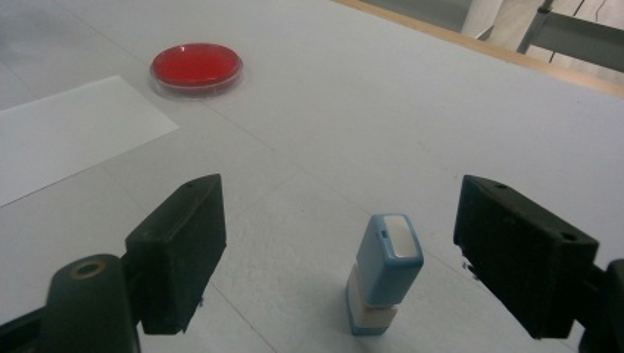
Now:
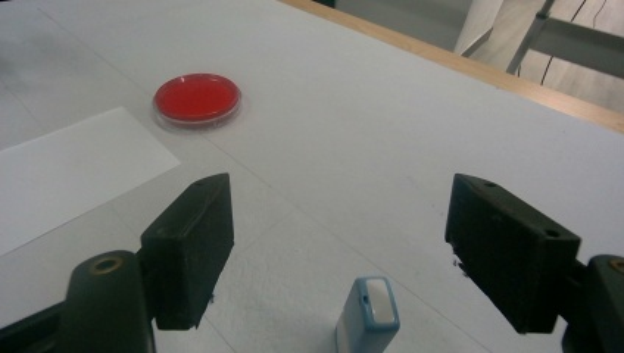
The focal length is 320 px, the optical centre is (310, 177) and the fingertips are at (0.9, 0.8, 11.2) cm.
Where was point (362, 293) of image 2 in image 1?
[380, 229]
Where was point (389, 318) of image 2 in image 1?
[411, 253]
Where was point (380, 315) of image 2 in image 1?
[401, 249]
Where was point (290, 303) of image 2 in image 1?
[296, 262]
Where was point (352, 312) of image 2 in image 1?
[366, 258]
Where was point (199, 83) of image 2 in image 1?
[199, 51]
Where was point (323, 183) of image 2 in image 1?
[329, 147]
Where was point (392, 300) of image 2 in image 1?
[413, 235]
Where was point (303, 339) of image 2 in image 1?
[311, 297]
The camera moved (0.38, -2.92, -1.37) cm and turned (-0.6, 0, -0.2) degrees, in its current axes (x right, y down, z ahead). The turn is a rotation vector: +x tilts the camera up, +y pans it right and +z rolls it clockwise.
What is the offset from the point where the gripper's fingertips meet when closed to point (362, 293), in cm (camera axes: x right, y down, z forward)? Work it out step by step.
Match in image 1: (380, 229)
Lens distortion: small
Without the rotation = (380, 229) rotated by (0.6, 0, 0.2) degrees = (380, 226)
Disparity in y = 226 - 293 = -67 px
Pixels from centre = 226 - 177 = 49 px
Depth = (focal length * move down - pixels from centre * move ahead) / disparity = (320 * (-2.92) - 49 * (-1.37)) / (-67) = (-934.4 - (-67.13)) / (-67) = -867.27 / (-67) = 12.9 cm
Right of the camera = (x - centre x) * depth / focal length = (362 - 310) * 12.9 / 320 = 2.1 cm
Down from the camera = (y - centre y) * depth / focal length = (293 - 177) * 12.9 / 320 = 4.7 cm
Offset = (right, down, depth) - fingertips = (2.1, 4.7, 12.9) - (0.9, 0.8, 11.2) = (1.2, 3.9, 1.7) cm
Between the fingers? no
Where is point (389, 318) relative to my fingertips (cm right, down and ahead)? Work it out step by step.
Match in image 1: (411, 253)
Lens distortion: small
Without the rotation = (411, 253) rotated by (0.6, 0, 0.2) degrees = (410, 250)
Disparity in y = 250 - 318 = -68 px
Pixels from centre = 250 - 177 = 73 px
Depth = (focal length * move down - pixels from centre * move ahead) / disparity = (320 * (-2.92) - 73 * (-1.37)) / (-68) = (-934.4 - (-100.01)) / (-68) = -834.39 / (-68) = 12.3 cm
Right of the camera = (x - centre x) * depth / focal length = (389 - 310) * 12.3 / 320 = 3.0 cm
Down from the camera = (y - centre y) * depth / focal length = (318 - 177) * 12.3 / 320 = 5.4 cm
Offset = (right, down, depth) - fingertips = (3.0, 5.4, 12.3) - (0.9, 0.8, 11.2) = (2.1, 4.6, 1.1) cm
Between the fingers? no
